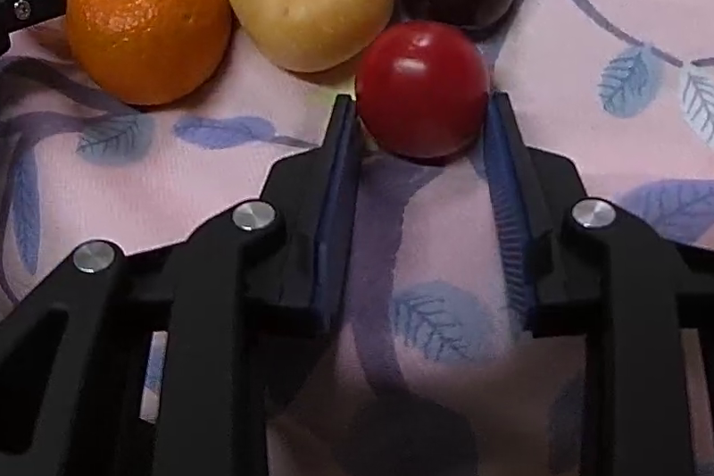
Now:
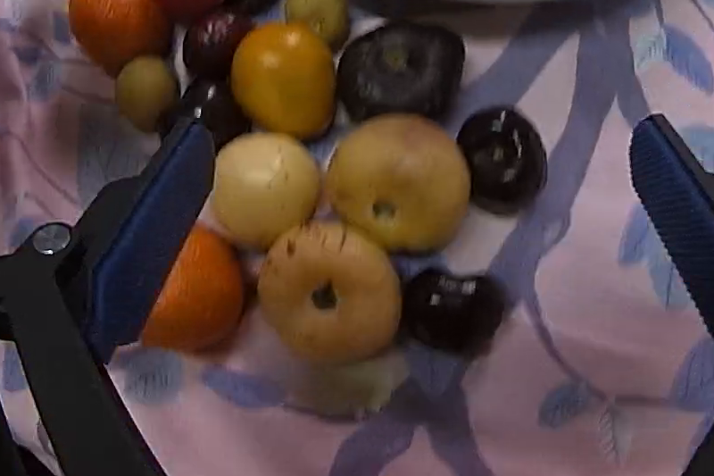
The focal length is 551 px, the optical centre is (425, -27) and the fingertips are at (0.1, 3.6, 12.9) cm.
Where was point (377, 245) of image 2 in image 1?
out of view
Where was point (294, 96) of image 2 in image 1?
out of view
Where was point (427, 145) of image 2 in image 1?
out of view
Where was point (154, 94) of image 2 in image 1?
out of view
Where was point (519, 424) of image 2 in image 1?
[582, 116]
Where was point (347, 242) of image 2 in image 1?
out of view
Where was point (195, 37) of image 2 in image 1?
out of view
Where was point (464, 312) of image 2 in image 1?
out of view
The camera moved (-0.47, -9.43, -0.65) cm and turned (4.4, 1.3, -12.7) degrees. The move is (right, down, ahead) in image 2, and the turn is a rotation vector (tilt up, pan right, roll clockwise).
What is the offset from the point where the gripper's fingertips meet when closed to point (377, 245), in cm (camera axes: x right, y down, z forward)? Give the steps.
Same point in image 1: out of view, so can't triangulate
Depth by eye ~ 15.5 cm
Right of the camera ~ -1.5 cm
Down from the camera ~ 8.4 cm
Offset = (right, down, depth) - fingertips = (-1.5, 8.4, 15.5) - (0.1, 3.6, 12.9) = (-1.6, 4.8, 2.6) cm
Between the fingers? no
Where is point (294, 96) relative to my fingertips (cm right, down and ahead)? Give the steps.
Same point in image 1: out of view, so can't triangulate
Depth by eye ~ 17.9 cm
Right of the camera ~ -4.5 cm
Down from the camera ~ 4.1 cm
Offset = (right, down, depth) - fingertips = (-4.5, 4.1, 17.9) - (0.1, 3.6, 12.9) = (-4.6, 0.5, 5.0) cm
Between the fingers? no
